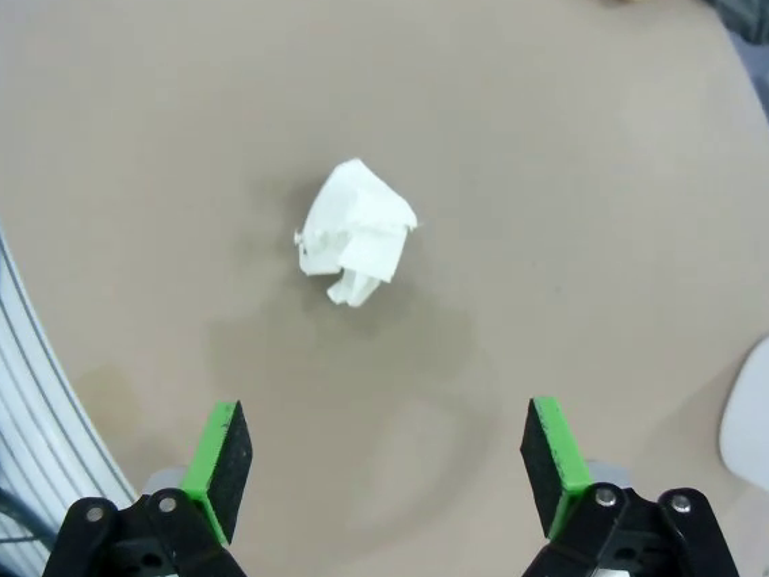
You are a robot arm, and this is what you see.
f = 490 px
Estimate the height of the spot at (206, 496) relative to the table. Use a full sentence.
The spot at (206, 496) is 7.8 inches above the table.
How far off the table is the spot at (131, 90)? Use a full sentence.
The spot at (131, 90) is 0.0 inches above the table.
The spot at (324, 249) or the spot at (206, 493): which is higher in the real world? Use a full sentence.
Of the spot at (324, 249) and the spot at (206, 493), the spot at (206, 493) is higher.
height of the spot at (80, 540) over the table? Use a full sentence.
The spot at (80, 540) is 8.5 inches above the table.
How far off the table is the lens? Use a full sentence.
The camera is 11.7 inches above the table.
